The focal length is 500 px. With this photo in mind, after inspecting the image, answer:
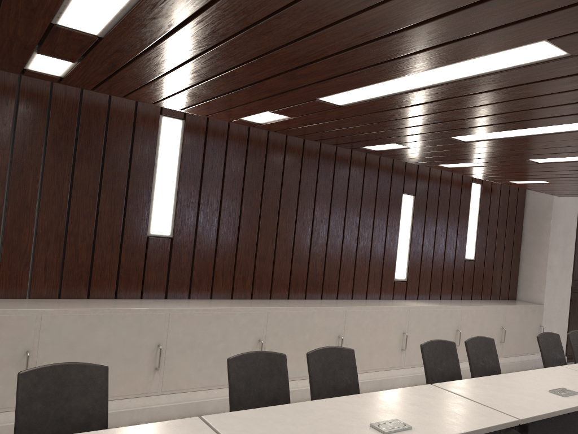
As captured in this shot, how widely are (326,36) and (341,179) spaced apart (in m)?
3.44

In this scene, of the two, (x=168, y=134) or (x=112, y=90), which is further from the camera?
(x=168, y=134)

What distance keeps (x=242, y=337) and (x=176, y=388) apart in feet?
2.29

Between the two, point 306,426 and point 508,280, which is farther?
point 508,280

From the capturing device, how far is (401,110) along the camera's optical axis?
323 centimetres

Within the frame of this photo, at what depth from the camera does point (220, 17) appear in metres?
2.04

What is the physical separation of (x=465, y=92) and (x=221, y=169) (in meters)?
2.55

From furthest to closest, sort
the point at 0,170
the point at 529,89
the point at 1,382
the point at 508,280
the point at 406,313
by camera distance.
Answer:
the point at 508,280, the point at 406,313, the point at 0,170, the point at 1,382, the point at 529,89

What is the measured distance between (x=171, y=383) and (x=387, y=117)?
2.69 meters

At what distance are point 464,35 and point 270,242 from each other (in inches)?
131

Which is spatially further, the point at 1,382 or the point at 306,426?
the point at 1,382

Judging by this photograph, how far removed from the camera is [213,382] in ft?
14.1

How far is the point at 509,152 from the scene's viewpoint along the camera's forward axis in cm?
426

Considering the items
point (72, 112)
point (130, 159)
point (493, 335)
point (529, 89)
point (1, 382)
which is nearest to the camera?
point (529, 89)

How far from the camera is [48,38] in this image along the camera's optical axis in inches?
99.0

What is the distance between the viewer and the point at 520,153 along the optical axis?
426 cm

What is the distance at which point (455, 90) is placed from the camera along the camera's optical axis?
8.87 feet

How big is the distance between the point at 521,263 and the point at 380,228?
3.00 meters

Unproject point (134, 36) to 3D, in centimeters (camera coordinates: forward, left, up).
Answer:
(237, 73, 85)

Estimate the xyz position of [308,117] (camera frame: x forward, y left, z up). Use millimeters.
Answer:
(3720, -145, 738)

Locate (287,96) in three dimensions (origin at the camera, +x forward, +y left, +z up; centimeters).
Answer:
(317, 1, 76)

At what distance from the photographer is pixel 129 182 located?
4.23 meters

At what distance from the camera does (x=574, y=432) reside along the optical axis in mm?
2927
